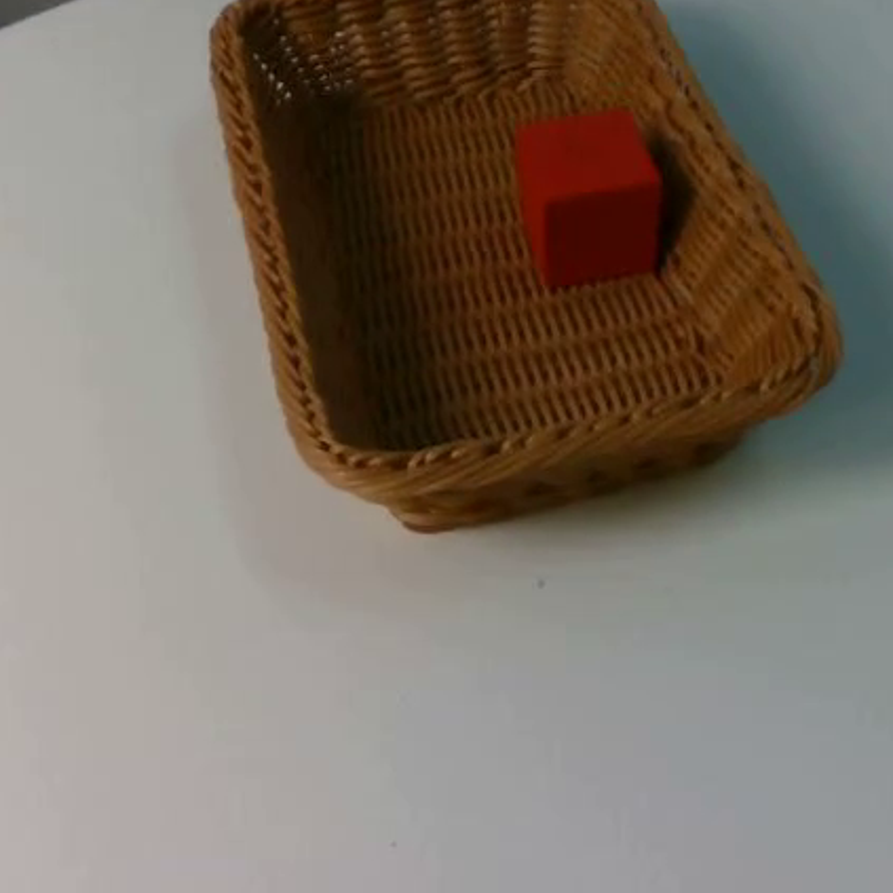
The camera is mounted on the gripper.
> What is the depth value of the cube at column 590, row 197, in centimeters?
52.8
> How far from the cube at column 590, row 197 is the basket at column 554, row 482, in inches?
4.8
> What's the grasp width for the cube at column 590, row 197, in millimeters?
59
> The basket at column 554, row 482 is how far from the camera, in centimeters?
48.4
